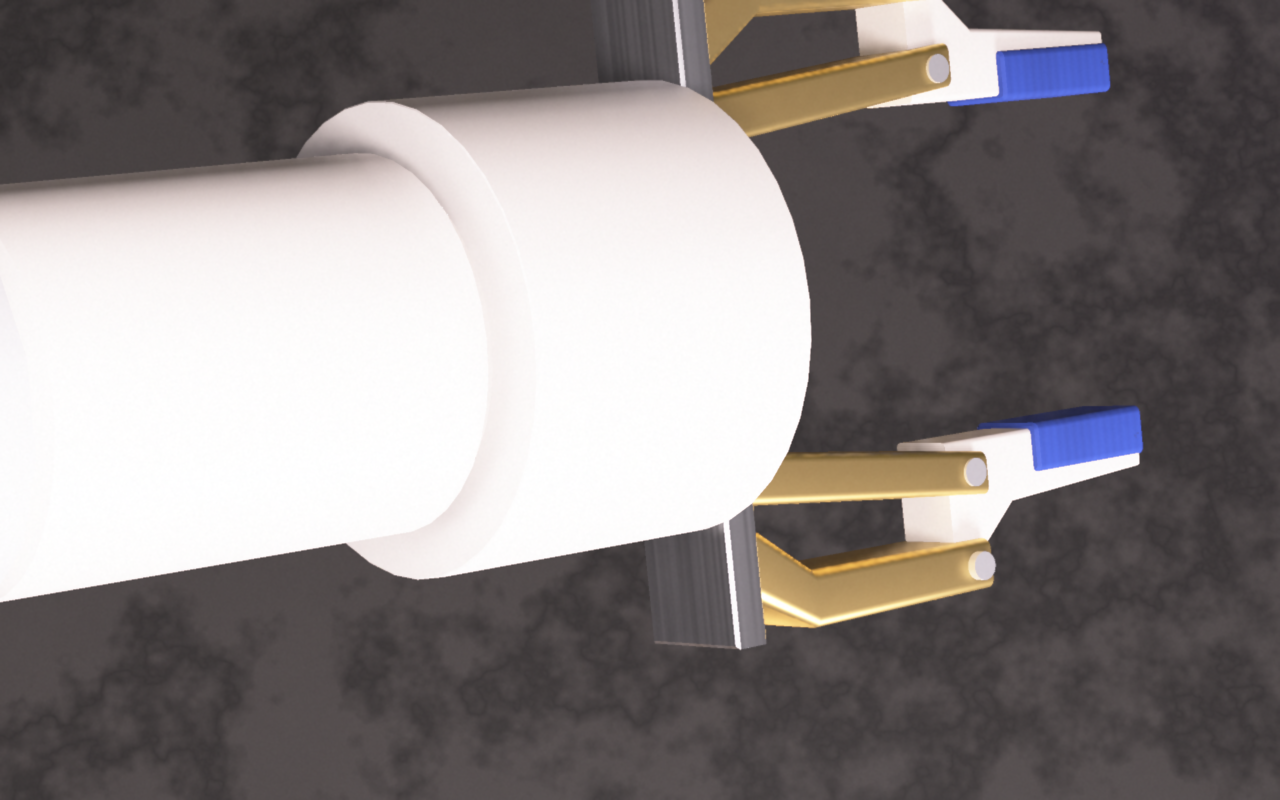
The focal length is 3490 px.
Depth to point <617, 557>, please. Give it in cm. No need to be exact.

160 centimetres

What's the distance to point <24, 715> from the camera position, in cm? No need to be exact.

158 centimetres

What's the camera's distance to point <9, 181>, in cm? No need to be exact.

165 centimetres

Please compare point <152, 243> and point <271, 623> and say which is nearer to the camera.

point <152, 243>

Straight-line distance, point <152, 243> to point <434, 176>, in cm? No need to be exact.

5 centimetres

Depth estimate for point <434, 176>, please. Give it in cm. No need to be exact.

48 centimetres

